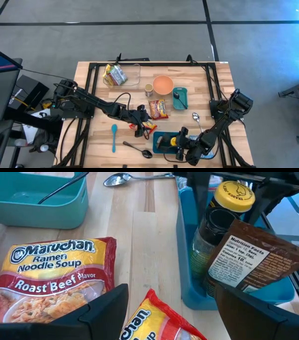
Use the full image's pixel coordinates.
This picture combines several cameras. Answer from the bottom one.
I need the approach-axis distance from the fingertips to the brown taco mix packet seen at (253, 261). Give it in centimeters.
6.1
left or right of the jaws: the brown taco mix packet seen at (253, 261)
right
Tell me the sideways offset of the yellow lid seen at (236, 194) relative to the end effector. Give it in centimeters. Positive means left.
-8.3
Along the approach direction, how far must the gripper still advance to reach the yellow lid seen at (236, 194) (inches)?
4.6
